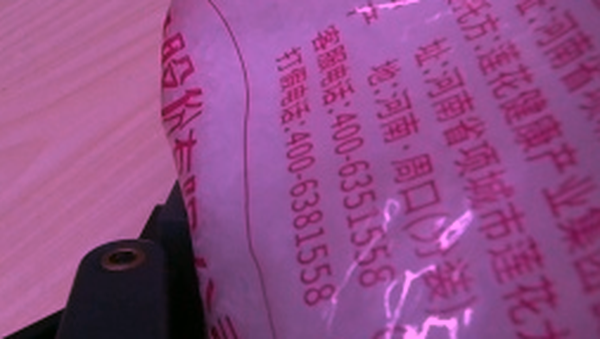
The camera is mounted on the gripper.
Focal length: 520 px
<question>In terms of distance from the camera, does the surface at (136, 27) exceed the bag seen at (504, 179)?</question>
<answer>yes</answer>
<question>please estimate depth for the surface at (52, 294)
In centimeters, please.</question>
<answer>Estimated at 14.2cm.</answer>
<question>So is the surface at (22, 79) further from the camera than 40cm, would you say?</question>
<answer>no</answer>
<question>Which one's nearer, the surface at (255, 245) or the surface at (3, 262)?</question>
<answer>Should be the surface at (255, 245).</answer>
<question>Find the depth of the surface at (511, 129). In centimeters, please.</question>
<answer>The depth is 6.4cm.</answer>
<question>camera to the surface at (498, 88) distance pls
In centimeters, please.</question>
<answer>It's 6.7cm away.</answer>
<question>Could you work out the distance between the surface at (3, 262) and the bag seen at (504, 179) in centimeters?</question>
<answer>I get 14.5cm.</answer>
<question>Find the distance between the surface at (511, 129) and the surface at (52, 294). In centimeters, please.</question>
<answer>That's roughly 13.0cm.</answer>
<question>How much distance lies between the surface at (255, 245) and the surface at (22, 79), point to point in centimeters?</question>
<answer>Somewhere around 15.6cm.</answer>
